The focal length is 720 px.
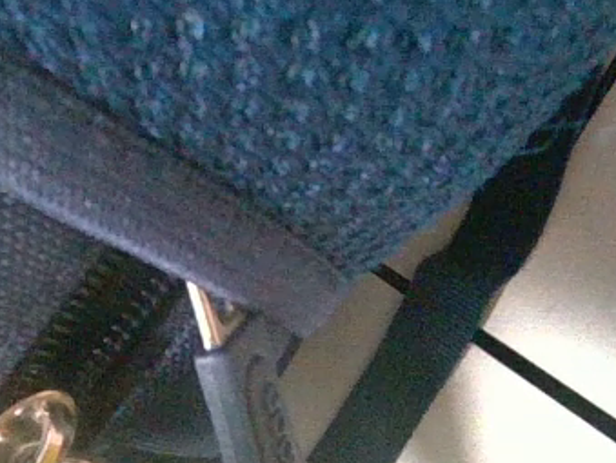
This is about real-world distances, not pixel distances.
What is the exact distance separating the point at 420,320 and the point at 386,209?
0.422 feet

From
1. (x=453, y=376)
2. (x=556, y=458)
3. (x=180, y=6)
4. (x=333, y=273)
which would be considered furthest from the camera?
(x=453, y=376)

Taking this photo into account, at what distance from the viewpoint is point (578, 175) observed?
0.172 meters

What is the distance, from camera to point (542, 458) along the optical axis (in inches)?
5.93

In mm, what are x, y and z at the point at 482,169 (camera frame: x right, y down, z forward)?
(15, -5, 67)

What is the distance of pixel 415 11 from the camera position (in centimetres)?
5.2

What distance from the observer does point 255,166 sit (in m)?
0.057

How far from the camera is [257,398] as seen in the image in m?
0.070

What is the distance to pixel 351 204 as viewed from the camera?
0.062m

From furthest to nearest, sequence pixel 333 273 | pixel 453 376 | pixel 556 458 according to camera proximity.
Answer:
pixel 453 376 → pixel 556 458 → pixel 333 273

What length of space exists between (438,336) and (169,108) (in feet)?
0.463

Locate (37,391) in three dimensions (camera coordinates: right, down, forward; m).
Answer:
(-0.025, 0.015, 0.063)

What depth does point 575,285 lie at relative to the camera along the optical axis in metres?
0.161

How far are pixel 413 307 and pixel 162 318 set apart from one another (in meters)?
0.130

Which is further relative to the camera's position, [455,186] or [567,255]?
[567,255]

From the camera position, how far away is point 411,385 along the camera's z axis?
7.18 inches

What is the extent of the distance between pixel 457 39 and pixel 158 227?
1.00 inches

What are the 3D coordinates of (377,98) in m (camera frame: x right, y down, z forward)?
(0.005, -0.010, 0.055)

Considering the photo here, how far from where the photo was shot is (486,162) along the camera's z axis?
66mm

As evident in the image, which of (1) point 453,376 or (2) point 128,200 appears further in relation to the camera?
(1) point 453,376

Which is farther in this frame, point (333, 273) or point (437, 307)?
point (437, 307)

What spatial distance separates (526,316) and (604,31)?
11.5 cm

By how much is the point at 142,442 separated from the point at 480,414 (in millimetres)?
107
